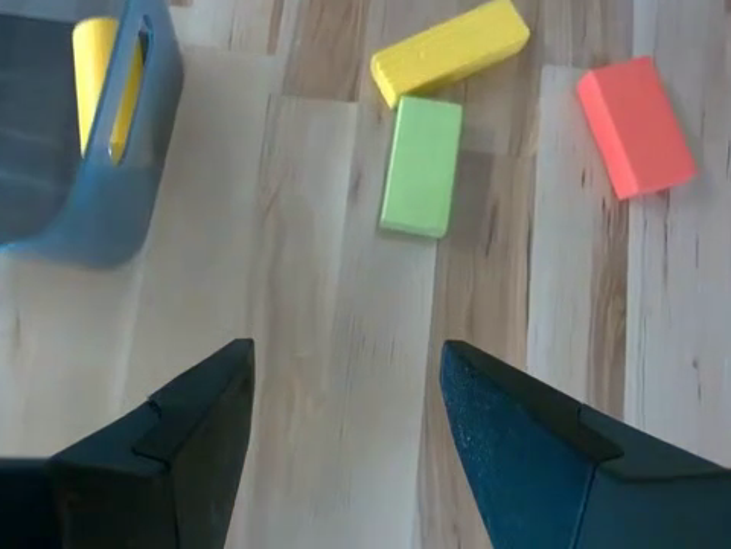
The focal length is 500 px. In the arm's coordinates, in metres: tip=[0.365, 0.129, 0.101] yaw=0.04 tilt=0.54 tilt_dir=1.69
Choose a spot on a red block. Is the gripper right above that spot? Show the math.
Red block: at (631, 115)
Going straight down, the gripper lands at: (348, 369)
Offset right in the image ≈ 0.130 m
Offset up in the image ≈ 0.111 m
Image right, in the arm's axes = (cos(yaw), sin(yaw)) = (cos(0.04), sin(0.04)) = (0.999, 0.040)
Image up, in the arm's axes = (-sin(yaw), cos(yaw)) = (-0.040, 0.999)
Move = offset right * image right + offset up * image up = 0.130 * (0.999, 0.040) + 0.111 * (-0.040, 0.999) = (0.125, 0.116) m
Goal = tip + move = (0.365, 0.129) + (0.125, 0.116) = (0.490, 0.245) m
Distance to move = sqrt(0.125^2 + 0.116^2) = 0.171 m
Lined up (within 0.02 m)? 0.171 >= 0.02, so no
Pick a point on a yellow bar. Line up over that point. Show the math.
Yellow bar: at (478, 38)
Going straight down, the gripper lands at: (348, 369)
Offset right in the image ≈ 0.063 m
Offset up in the image ≈ 0.151 m
Image right, in the arm's axes = (cos(yaw), sin(yaw)) = (cos(0.04), sin(0.04)) = (0.999, 0.040)
Image up, in the arm's axes = (-sin(yaw), cos(yaw)) = (-0.040, 0.999)
Move = offset right * image right + offset up * image up = 0.063 * (0.999, 0.040) + 0.151 * (-0.040, 0.999) = (0.057, 0.153) m
Goal = tip + move = (0.365, 0.129) + (0.057, 0.153) = (0.422, 0.282) m
Distance to move = sqrt(0.057^2 + 0.153^2) = 0.163 m
Lined up before the move (within 0.02 m)? 0.163 >= 0.02, so no
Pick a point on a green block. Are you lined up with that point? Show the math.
Green block: at (421, 176)
Going straight down, the gripper lands at: (348, 369)
Offset right in the image ≈ 0.033 m
Offset up in the image ≈ 0.084 m
Image right, in the arm's axes = (cos(yaw), sin(yaw)) = (cos(0.04), sin(0.04)) = (0.999, 0.040)
Image up, in the arm's axes = (-sin(yaw), cos(yaw)) = (-0.040, 0.999)
Move = offset right * image right + offset up * image up = 0.033 * (0.999, 0.040) + 0.084 * (-0.040, 0.999) = (0.030, 0.085) m
Goal = tip + move = (0.365, 0.129) + (0.030, 0.085) = (0.395, 0.214) m
Distance to move = sqrt(0.030^2 + 0.085^2) = 0.090 m
Lined up (within 0.02 m)? 0.090 >= 0.02, so no
